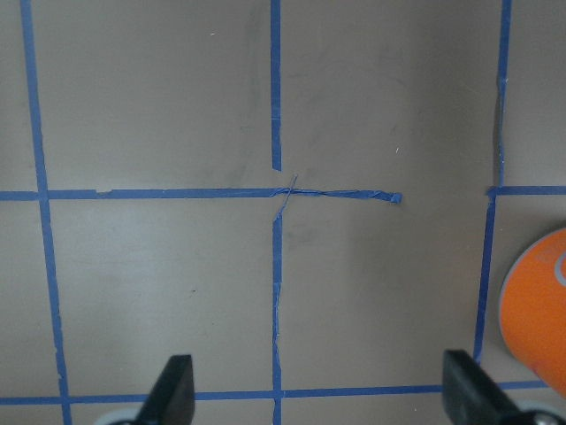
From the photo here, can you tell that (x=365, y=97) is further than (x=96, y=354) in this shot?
No

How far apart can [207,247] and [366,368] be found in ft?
0.760

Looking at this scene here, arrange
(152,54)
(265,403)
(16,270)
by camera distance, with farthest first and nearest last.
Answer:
(265,403) → (16,270) → (152,54)

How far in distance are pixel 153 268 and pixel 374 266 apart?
0.242m

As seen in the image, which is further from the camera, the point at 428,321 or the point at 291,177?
the point at 428,321

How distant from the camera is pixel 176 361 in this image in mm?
139

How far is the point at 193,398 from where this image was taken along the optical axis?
14.6 centimetres

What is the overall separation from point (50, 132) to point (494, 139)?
46.2 cm

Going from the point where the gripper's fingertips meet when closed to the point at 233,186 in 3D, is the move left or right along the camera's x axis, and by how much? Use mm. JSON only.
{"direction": "left", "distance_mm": 66}

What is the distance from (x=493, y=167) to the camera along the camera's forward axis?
0.444 metres

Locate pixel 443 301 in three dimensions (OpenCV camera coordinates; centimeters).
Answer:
(18.1, 10.0, 46.7)

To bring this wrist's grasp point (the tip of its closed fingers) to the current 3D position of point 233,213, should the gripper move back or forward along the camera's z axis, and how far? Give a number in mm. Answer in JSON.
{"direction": "forward", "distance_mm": 278}

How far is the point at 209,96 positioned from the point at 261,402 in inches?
13.70

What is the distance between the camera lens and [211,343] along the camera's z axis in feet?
1.519

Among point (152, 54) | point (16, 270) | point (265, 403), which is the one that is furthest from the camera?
point (265, 403)

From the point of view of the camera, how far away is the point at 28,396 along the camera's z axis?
1.521ft

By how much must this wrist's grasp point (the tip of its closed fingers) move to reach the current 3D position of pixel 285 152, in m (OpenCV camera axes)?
(-0.011, -0.122, 0.270)

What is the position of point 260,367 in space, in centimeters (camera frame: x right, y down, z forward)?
(-2.7, 17.5, 47.1)

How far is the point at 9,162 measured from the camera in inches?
16.47

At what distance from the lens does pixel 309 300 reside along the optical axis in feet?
1.507

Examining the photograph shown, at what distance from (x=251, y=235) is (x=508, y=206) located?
284mm

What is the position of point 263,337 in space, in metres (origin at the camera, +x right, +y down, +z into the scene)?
(-0.023, 0.140, 0.465)

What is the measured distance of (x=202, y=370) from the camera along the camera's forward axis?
46.8 cm

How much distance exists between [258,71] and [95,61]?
6.37 inches

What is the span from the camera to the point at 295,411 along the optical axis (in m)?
0.482

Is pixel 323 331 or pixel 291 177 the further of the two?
pixel 323 331

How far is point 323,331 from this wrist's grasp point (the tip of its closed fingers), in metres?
0.317
